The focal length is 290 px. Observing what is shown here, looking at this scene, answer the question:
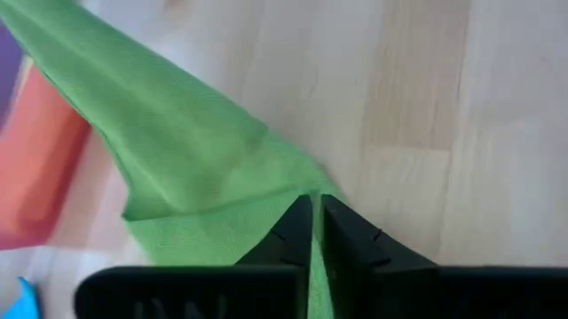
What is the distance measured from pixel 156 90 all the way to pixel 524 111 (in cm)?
18.4

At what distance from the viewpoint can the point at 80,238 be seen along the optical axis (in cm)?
27.0

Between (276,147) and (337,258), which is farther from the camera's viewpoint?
(276,147)

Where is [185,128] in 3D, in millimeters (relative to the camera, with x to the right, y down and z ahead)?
(-61, -21, 171)

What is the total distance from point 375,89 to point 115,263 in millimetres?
244

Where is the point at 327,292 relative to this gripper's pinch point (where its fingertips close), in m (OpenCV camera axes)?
(0.011, 0.048, 0.038)

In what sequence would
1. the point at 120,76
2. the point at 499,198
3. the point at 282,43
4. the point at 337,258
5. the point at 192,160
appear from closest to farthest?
the point at 337,258
the point at 499,198
the point at 120,76
the point at 192,160
the point at 282,43

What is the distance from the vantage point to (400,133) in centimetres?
15.5

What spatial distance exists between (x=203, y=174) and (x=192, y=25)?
0.169 meters

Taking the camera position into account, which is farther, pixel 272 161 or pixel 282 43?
pixel 282 43

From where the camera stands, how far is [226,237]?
182 mm

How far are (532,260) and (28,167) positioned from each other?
37.6 centimetres

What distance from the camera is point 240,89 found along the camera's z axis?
219 millimetres

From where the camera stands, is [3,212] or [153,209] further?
[3,212]

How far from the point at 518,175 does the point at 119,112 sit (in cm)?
20.5

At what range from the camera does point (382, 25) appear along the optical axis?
17.6 centimetres

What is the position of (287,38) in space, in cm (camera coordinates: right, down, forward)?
(0.0, -9.1, 20.9)

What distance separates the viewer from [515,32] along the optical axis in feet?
0.464

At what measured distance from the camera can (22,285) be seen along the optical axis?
11.14 inches

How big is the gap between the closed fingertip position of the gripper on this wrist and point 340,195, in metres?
0.054

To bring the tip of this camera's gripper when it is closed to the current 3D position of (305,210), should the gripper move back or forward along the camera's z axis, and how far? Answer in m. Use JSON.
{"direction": "back", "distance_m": 0.019}

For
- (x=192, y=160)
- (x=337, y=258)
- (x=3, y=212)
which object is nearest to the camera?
(x=337, y=258)

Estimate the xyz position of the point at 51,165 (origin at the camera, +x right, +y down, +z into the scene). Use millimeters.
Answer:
(-233, 3, 280)

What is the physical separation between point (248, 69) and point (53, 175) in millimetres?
229

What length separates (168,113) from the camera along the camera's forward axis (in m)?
0.166

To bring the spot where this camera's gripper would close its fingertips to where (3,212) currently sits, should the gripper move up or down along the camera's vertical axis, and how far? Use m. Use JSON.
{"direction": "down", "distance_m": 0.026}

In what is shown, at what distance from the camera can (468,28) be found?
15.2cm
